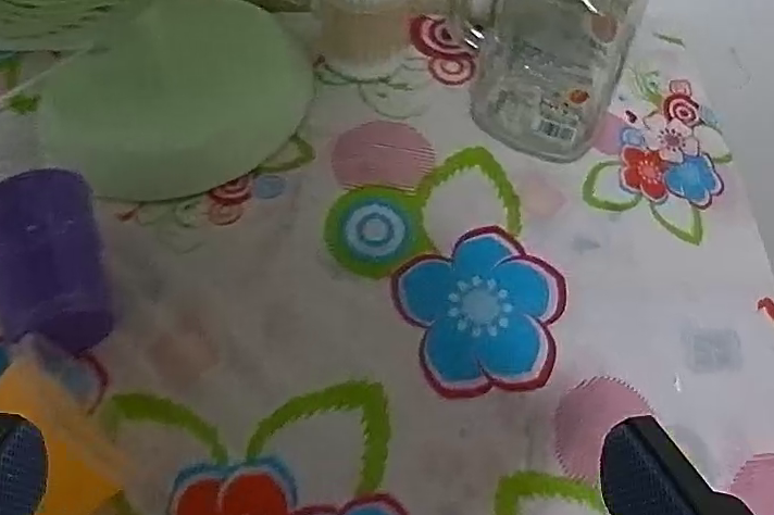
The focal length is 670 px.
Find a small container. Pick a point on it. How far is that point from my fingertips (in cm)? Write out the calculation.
Where the fingertips would meet: pixel (328, 414), depth ≈ 12.9 cm
Small container: pixel (364, 9), depth ≈ 37.3 cm
Forward = object depth - fingertip depth = 37.3 - 12.9 = 24.4 cm
Right of the fingertips ≈ 2.3 cm
Down from the fingertips ≈ -16.4 cm
Straight-line distance = √(forward² + right² + down²) = √(24.4² + 2.3² + (-16.4)²) = 29.5 cm
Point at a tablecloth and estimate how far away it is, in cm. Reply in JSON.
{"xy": [544, 181], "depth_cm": 36.7}
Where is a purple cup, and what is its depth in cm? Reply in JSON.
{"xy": [44, 253], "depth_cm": 28.1}
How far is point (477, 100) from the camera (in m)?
0.378
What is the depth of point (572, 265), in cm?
33.3
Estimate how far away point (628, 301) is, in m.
0.319
